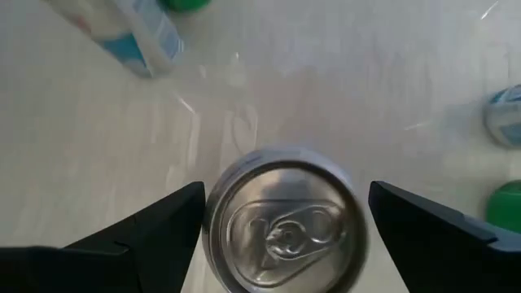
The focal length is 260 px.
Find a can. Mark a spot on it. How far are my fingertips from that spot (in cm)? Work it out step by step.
Where the fingertips would meet: pixel (290, 192), depth ≈ 10.9 cm
Can: pixel (285, 230), depth ≈ 8.5 cm
Forward = object depth − fingertip depth = 8.5 − 10.9 = -2.4 cm
Right of the fingertips ≈ -0.4 cm
Down from the fingertips ≈ 0.9 cm
Distance = √(forward² + right² + down²) = √((-2.4)² + (-0.4)² + 0.9²) = 2.6 cm
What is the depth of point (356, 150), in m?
0.217
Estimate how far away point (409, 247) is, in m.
0.081
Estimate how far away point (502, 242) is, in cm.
5.8
